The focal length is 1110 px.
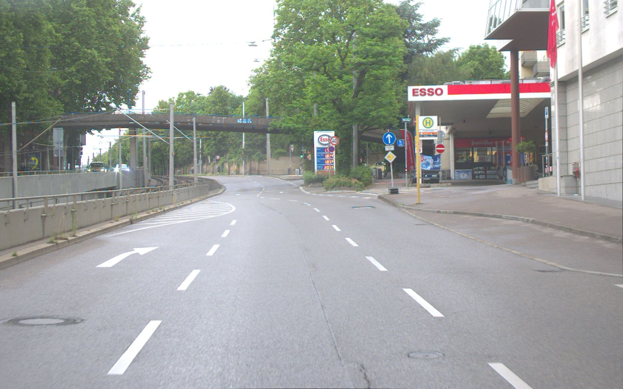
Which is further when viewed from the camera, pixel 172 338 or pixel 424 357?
pixel 172 338

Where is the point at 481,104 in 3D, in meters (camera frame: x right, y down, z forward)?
(11.88, -5.89, 76.76)

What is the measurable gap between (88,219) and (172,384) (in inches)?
779

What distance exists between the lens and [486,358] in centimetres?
942

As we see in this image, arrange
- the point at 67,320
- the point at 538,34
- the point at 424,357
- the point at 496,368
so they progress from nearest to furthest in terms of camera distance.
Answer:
the point at 496,368
the point at 424,357
the point at 67,320
the point at 538,34

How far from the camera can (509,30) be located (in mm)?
48418

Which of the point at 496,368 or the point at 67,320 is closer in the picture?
the point at 496,368

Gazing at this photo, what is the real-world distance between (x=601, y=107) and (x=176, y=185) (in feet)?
63.7

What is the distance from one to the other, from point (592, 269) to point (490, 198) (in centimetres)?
2416

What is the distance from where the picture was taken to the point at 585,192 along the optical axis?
138ft

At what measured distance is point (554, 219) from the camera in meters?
30.7

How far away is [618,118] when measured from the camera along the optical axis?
38170 mm

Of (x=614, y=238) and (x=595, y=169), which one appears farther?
(x=595, y=169)

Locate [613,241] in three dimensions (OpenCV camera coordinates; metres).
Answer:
(6.60, 1.09, 24.14)

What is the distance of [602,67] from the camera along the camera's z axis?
130 ft

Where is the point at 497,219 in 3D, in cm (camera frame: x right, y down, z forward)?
(572, 87, 3381)

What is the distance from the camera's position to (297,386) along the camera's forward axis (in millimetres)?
8103

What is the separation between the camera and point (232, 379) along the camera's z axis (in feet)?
27.2

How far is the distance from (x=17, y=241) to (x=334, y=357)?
39.7 feet

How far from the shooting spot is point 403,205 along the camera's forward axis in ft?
143

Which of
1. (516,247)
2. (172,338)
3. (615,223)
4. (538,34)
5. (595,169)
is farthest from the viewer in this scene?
(538,34)

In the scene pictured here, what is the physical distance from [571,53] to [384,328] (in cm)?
3311

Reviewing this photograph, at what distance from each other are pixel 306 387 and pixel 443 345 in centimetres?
236
